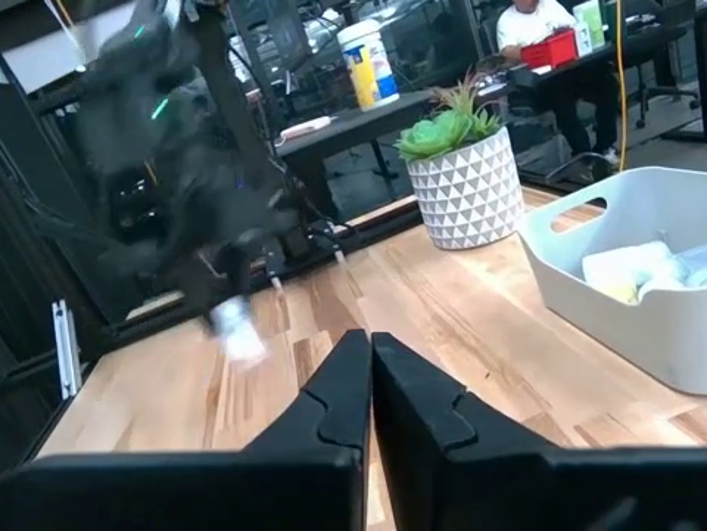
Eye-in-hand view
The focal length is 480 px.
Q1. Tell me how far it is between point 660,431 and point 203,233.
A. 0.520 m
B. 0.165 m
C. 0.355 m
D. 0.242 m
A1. C. 0.355 m

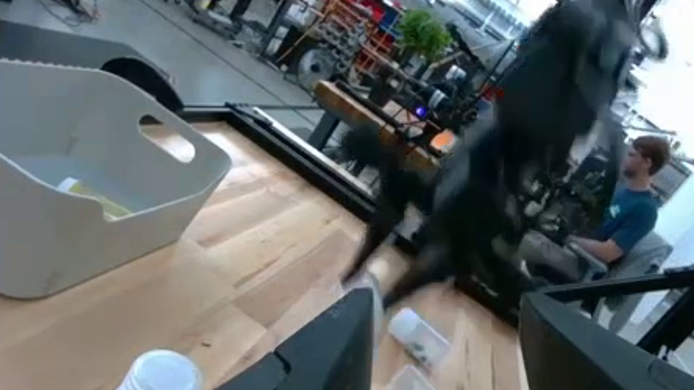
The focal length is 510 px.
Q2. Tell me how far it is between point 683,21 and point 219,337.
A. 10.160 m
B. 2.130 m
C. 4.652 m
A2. C. 4.652 m

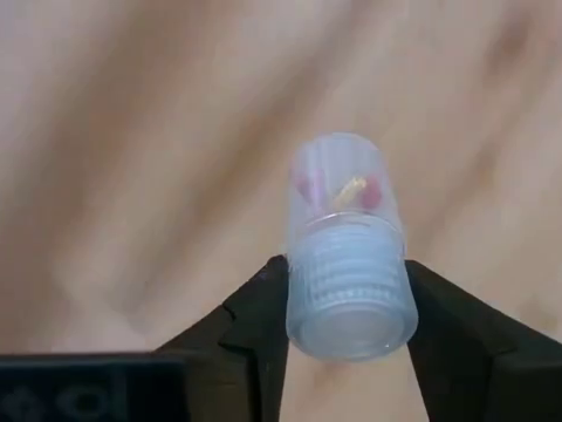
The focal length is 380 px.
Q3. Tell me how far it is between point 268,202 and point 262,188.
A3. 0.007 m

